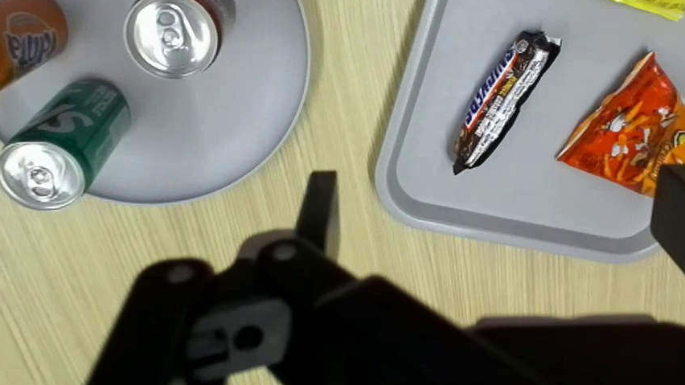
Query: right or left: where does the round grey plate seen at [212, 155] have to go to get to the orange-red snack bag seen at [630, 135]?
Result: right
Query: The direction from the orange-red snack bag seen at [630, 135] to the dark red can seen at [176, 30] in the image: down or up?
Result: up
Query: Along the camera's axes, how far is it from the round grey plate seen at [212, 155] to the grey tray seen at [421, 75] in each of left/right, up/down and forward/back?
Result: right by 0.177 m; up by 0.067 m; back by 0.013 m
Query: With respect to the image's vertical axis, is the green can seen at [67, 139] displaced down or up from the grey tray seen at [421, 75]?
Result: down
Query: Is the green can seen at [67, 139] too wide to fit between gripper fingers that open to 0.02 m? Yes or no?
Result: yes
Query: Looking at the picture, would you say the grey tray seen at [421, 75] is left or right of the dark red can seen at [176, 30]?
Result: right
